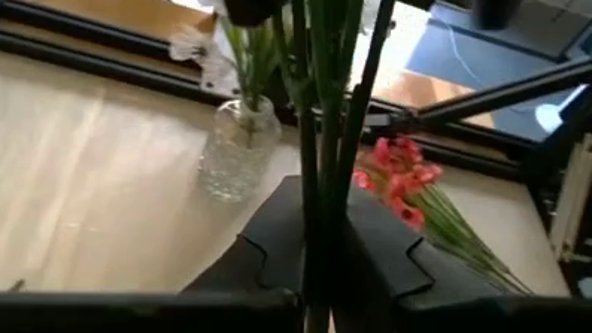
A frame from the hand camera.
The vase is roughly 6 cm across.
From where the picture was taken, the vase is about 43 cm away.
